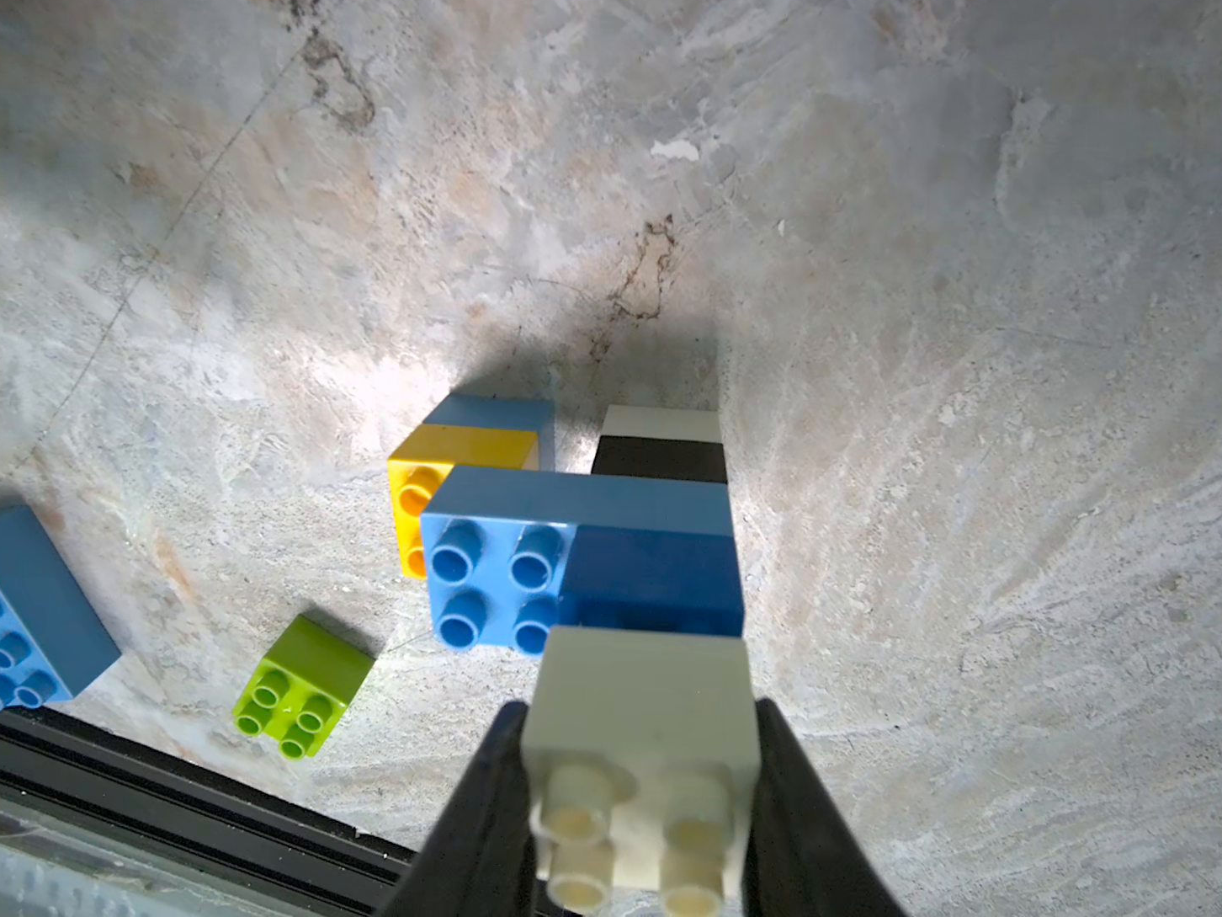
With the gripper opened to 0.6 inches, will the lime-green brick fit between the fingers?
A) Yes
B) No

B

